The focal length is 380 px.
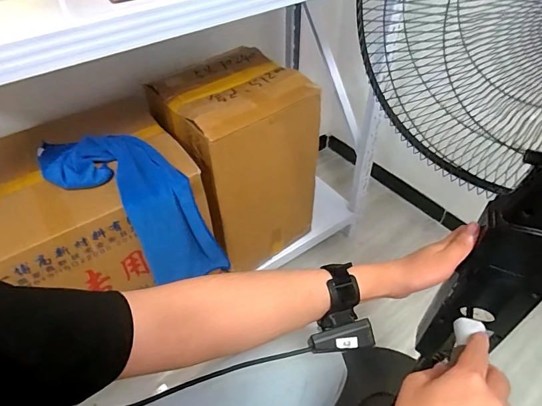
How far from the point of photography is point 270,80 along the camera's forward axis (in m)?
0.918

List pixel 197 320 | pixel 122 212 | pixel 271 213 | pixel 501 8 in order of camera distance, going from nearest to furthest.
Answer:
pixel 197 320, pixel 501 8, pixel 122 212, pixel 271 213

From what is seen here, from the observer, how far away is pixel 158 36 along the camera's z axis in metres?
0.586

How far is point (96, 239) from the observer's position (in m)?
0.735

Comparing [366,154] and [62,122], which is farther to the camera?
[366,154]

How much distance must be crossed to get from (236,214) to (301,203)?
21.8cm

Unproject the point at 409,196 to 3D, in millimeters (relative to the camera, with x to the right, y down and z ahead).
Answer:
(559, -28, 1535)

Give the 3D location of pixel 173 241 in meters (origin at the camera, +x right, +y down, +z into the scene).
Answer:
(-0.215, 0.086, 0.838)

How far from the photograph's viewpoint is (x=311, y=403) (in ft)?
1.860

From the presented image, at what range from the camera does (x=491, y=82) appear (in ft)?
1.664

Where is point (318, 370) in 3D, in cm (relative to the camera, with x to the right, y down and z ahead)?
(7.3, 25.9, 58.8)

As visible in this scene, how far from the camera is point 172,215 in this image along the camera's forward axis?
31.99 inches

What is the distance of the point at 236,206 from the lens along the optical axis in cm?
105.6

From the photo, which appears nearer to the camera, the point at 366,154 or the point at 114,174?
the point at 114,174

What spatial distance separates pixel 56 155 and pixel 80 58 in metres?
0.363

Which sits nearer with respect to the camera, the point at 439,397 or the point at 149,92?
the point at 439,397

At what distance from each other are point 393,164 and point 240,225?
0.749 m

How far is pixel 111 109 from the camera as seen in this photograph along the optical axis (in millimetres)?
1001

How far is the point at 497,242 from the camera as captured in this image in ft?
1.442

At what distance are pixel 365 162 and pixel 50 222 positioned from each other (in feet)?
2.841

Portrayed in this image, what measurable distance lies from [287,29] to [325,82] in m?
0.296

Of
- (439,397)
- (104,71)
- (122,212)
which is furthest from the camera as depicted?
(104,71)

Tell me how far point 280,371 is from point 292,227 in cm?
71.0
